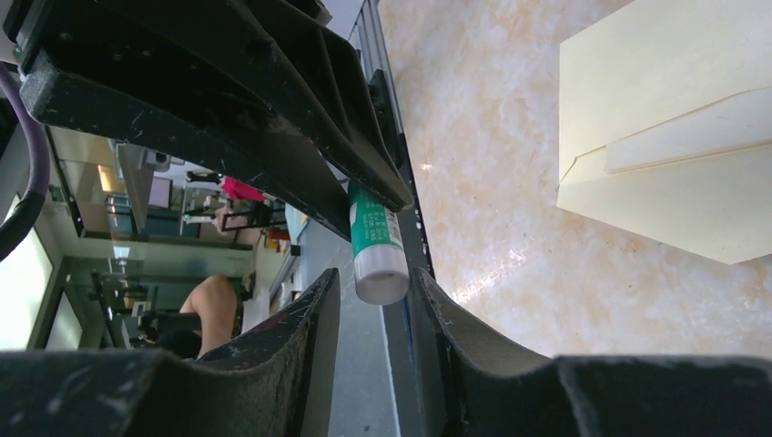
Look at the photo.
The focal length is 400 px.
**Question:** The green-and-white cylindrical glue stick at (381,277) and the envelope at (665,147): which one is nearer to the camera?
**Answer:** The green-and-white cylindrical glue stick

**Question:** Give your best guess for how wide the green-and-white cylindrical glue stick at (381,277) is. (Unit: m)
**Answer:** 0.018 m

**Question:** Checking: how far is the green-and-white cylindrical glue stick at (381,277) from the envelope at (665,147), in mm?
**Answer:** 193 mm

